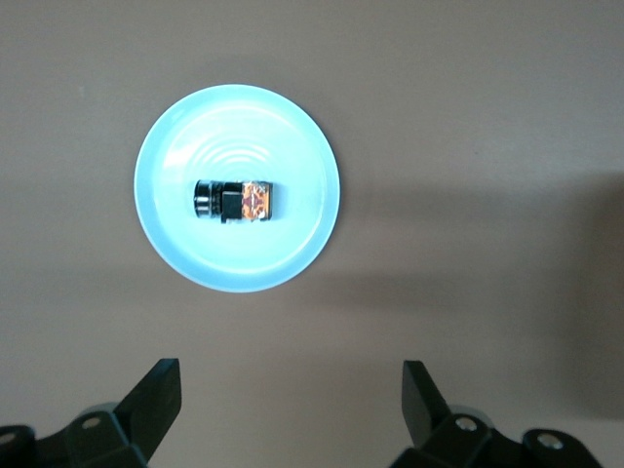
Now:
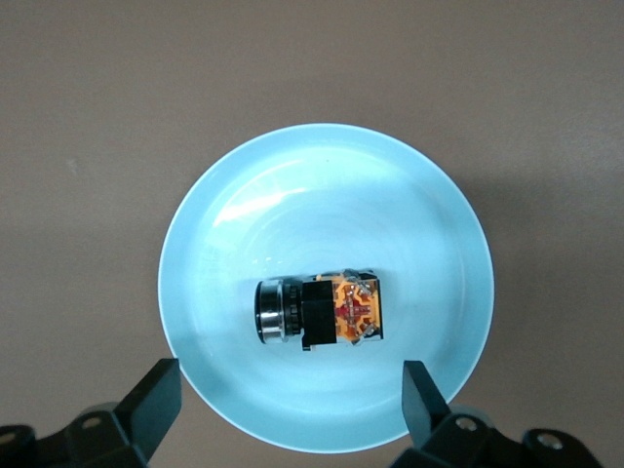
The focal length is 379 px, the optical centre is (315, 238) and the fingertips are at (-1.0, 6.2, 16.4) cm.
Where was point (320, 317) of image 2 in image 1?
[233, 203]
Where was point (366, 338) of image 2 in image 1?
[260, 219]
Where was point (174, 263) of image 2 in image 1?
[146, 164]
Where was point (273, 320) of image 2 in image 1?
[204, 203]
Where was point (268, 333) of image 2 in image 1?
[201, 211]
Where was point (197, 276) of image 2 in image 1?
[161, 174]
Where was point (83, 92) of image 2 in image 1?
[92, 40]
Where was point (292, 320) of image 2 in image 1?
[216, 203]
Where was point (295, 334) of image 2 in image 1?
[217, 213]
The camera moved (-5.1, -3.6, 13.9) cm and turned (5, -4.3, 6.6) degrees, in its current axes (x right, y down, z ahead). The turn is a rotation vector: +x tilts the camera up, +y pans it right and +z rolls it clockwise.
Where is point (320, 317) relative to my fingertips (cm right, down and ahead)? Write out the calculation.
Same point in image 1: (233, 203)
Lens distortion: small
With the camera's turn undone = (233, 203) rotated by (-5, 4.3, -6.6) degrees = (261, 244)
Shift in y = 244 - 317 = -73 px
Pixels from centre = 244 - 238 = 6 px
Depth = (focal length * move down - pixels from centre * move ahead) / shift = (379 * (-3.6) - 6 * 13.9) / (-73) = (-1364.4 - 83.4) / (-73) = -1447.8 / (-73) = 19.8 cm
Right of the camera = (x - centre x) * depth / focal length = (320 - 315) * 19.8 / 379 = 0.3 cm
Down from the camera = (y - centre y) * depth / focal length = (317 - 238) * 19.8 / 379 = 4.1 cm
From the fingertips = (right, down, depth) - fingertips = (0.3, 4.1, 19.8) - (-1.0, 6.2, 16.4) = (1.3, -2.1, 3.4) cm
If I closed now, would that point be between the fingertips? no
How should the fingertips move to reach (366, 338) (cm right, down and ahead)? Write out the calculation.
Same point in image 1: (260, 219)
Lens distortion: small
With the camera's turn undone = (260, 219) rotated by (-5, 4.3, -6.6) degrees = (289, 257)
Shift in y = 257 - 338 = -81 px
Pixels from centre = 257 - 238 = 19 px
Depth = (focal length * move down - pixels from centre * move ahead) / shift = (379 * (-3.6) - 19 * 13.9) / (-81) = (-1364.4 - 264.1) / (-81) = -1628.5 / (-81) = 20.1 cm
Right of the camera = (x - centre x) * depth / focal length = (366 - 315) * 20.1 / 379 = 2.7 cm
Down from the camera = (y - centre y) * depth / focal length = (338 - 238) * 20.1 / 379 = 5.3 cm
From the fingertips = (right, down, depth) - fingertips = (2.7, 5.3, 20.1) - (-1.0, 6.2, 16.4) = (3.7, -0.9, 3.7) cm
If I closed now, would that point be between the fingertips? no
